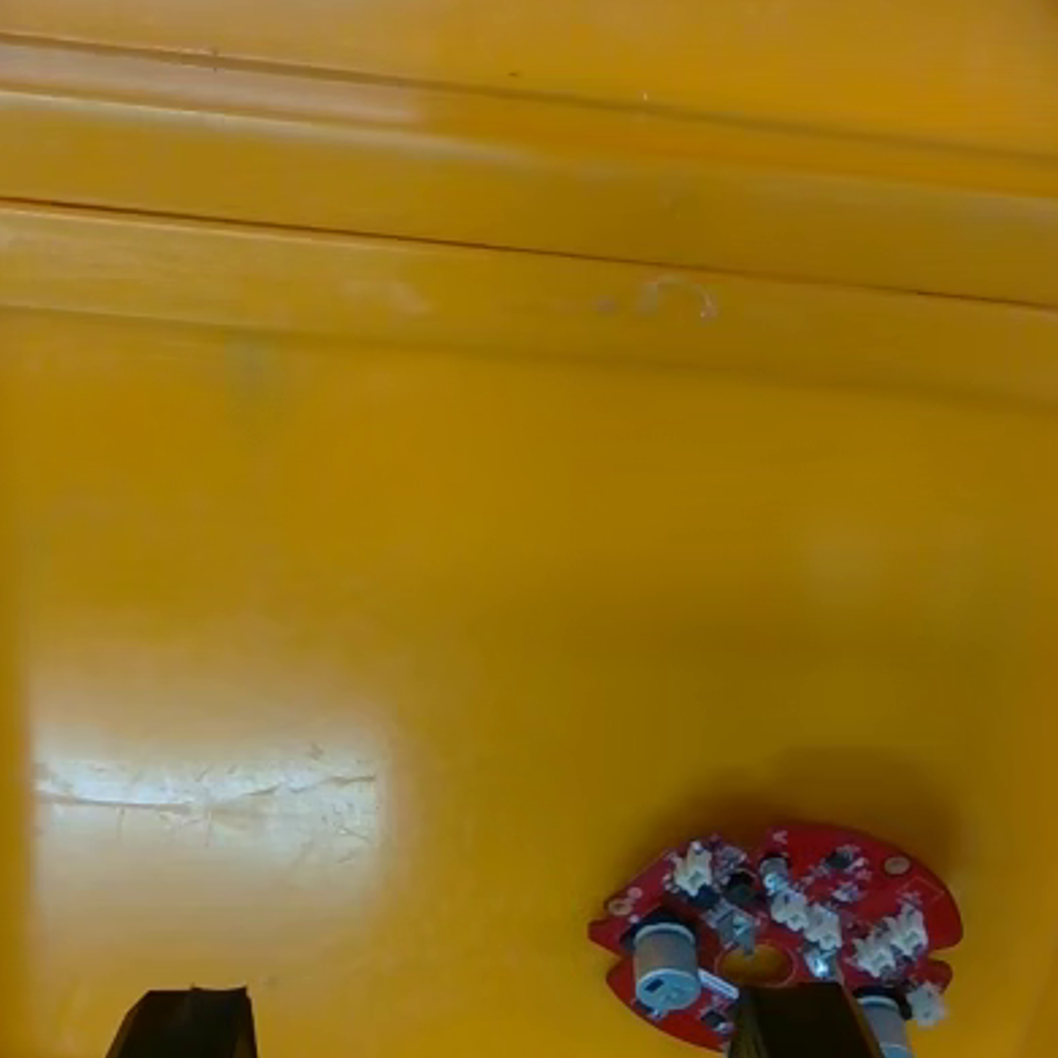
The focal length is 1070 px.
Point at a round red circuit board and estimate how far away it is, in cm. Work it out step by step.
Position in the image: (864, 913)
Edges: (615, 953), (956, 910)
Apparent size = sqrt((956 - 615)^2 + (953 - 910)^2) = 344 px
True size: about 8.7 cm
Distance from the camera = focal length * true size / apparent size = 1070 * 8.7 / 344 = 27.1 cm
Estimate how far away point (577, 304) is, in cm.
15.5
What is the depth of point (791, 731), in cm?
26.1
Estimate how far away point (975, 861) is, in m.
0.279
